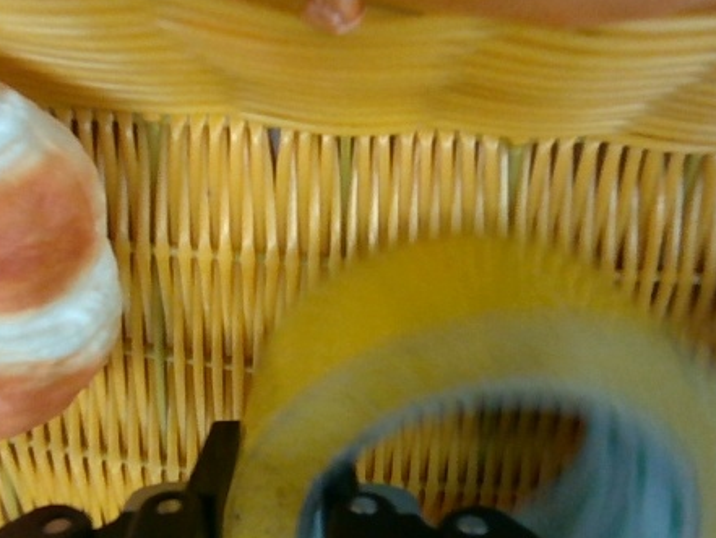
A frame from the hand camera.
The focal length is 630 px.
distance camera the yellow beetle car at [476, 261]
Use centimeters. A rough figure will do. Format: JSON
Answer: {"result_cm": null}
How far apart are point [88, 229] and point [685, 468] in real space, point to point, in centimeters? A rough figure will do. Format: JSON
Answer: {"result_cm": 13}
How far is the tape at [508, 384] from where the picture was taken, in centimeters? A rough figure will do. Format: JSON
Answer: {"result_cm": 12}
How far off is point [210, 506] from whoever took this picture, in centimeters? A rough figure will do. Format: JSON
Answer: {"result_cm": 13}
